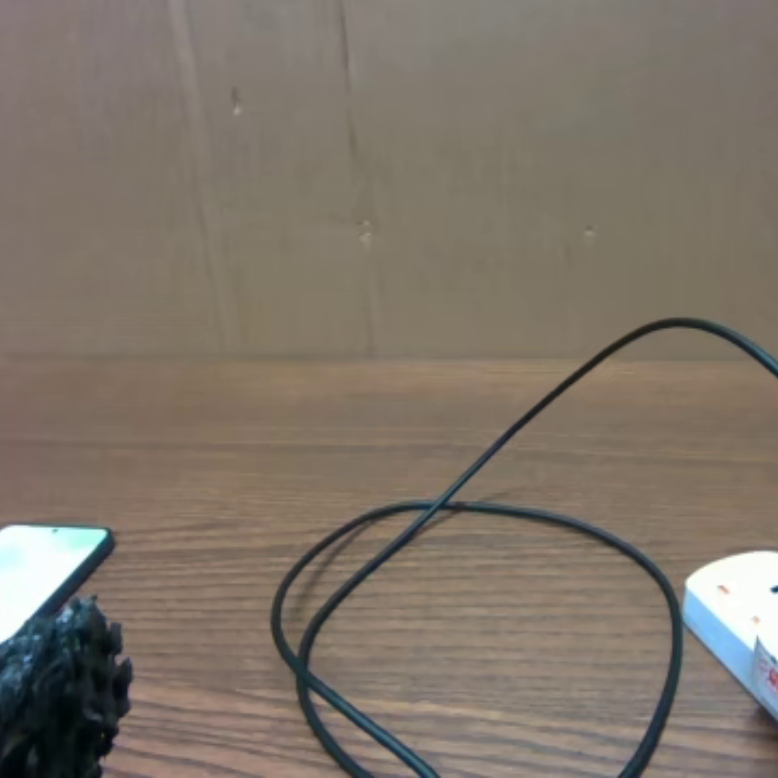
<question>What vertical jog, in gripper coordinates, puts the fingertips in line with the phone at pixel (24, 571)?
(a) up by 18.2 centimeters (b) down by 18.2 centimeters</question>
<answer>(b)</answer>
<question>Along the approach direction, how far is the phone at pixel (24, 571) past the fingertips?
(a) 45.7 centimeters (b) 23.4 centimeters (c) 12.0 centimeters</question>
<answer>(b)</answer>
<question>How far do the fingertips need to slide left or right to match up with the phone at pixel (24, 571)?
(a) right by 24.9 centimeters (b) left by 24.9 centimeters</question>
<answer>(b)</answer>
